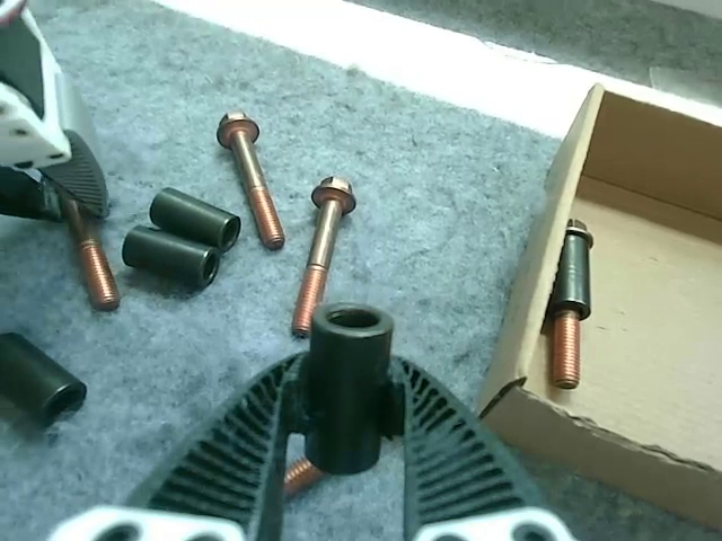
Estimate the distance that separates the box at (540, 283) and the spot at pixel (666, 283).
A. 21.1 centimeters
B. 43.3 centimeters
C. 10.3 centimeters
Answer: C
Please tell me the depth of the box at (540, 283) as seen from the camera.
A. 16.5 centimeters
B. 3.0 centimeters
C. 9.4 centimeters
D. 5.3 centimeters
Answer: A
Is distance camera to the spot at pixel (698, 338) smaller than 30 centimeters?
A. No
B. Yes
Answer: B
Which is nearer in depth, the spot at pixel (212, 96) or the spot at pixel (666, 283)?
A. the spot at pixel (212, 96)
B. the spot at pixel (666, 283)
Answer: B
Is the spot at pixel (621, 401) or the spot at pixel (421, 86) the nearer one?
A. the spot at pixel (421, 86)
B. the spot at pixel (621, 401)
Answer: B
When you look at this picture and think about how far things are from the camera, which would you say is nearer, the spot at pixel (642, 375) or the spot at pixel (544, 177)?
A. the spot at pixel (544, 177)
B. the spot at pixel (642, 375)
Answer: B
